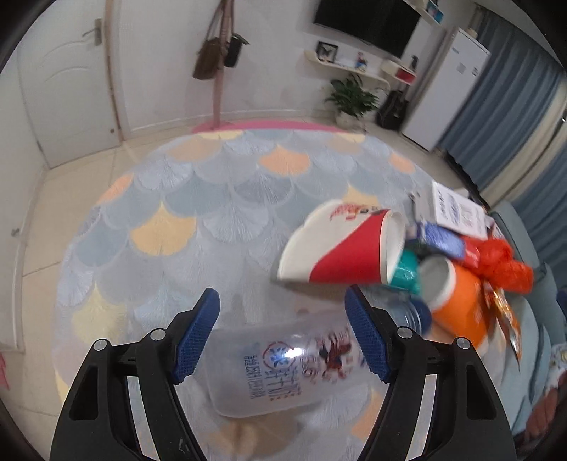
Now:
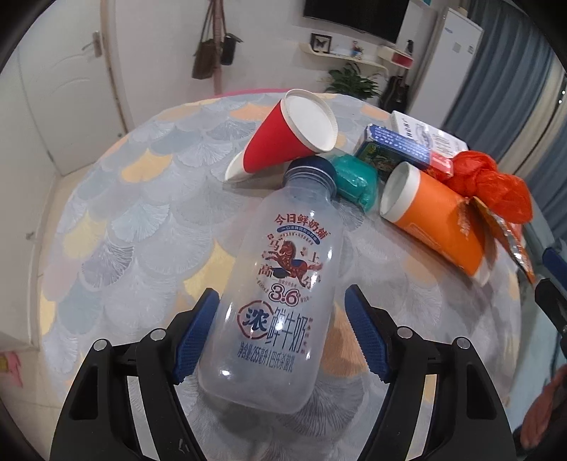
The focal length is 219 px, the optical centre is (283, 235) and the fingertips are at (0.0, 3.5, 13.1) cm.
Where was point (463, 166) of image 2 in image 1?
[487, 256]
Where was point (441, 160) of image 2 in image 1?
[472, 252]
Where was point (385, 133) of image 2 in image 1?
[434, 230]
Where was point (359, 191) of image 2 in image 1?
[408, 283]
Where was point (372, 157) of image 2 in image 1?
[416, 246]
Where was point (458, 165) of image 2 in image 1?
[483, 254]
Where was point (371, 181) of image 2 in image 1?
[414, 269]
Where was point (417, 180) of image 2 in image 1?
[454, 280]
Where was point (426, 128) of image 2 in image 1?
[454, 199]
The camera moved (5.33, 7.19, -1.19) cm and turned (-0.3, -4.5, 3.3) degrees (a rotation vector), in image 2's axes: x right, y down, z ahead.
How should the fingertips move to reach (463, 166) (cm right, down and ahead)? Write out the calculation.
In image 1: (487, 256)
Lens distortion: too large to triangulate
Depth ≈ 14.2 cm
Right of the camera ≈ 16.5 cm
Down from the camera ≈ -6.4 cm
From the fingertips = (right, down, depth) − fingertips = (16.5, -6.4, 14.2) − (0.0, 3.5, 13.1) = (16.5, -9.9, 1.1) cm
Would closing now pinch that exact spot? no
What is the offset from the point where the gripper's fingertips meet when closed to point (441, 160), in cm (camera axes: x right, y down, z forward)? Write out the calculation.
In image 1: (472, 252)
Lens distortion: too large to triangulate
Depth ≈ 14.9 cm
Right of the camera ≈ 14.1 cm
Down from the camera ≈ -6.7 cm
From the fingertips = (right, down, depth) − fingertips = (14.1, -6.7, 14.9) − (0.0, 3.5, 13.1) = (14.1, -10.2, 1.8) cm
Would closing now pinch that exact spot? no
